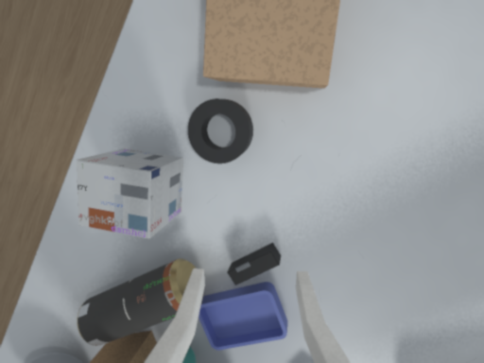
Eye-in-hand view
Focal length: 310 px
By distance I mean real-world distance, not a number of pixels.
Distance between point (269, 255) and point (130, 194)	13.8cm
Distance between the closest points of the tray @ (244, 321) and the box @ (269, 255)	1.4cm
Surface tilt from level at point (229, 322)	0 deg
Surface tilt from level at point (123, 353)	90 deg
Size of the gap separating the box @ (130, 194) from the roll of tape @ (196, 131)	2.1cm
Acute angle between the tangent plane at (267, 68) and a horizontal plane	0 deg
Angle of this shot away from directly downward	18 deg
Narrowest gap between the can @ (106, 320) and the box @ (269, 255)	3.8cm
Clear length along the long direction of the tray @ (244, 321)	8.0cm
